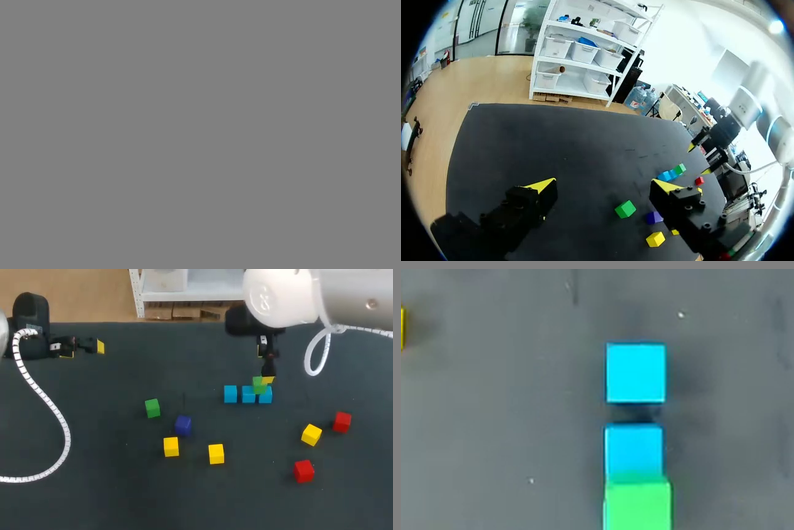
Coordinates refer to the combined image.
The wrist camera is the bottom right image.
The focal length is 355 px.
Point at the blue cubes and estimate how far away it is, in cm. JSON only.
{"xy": [639, 370], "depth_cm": 18.1}
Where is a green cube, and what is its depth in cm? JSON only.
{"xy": [639, 510], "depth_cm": 15.5}
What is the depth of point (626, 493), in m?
0.154
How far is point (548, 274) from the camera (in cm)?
20.5
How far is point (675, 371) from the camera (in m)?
0.210
